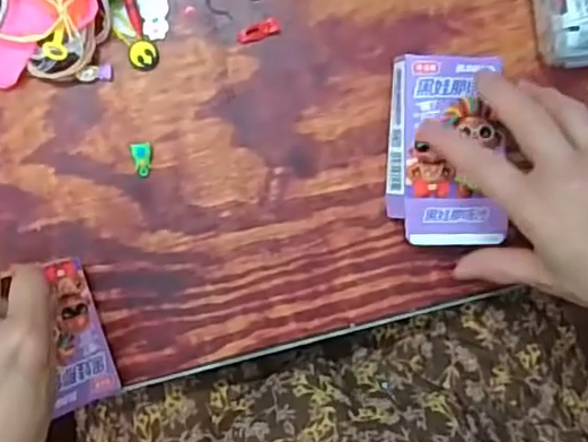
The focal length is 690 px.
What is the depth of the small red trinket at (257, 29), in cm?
46.9
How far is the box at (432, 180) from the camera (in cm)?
44.9
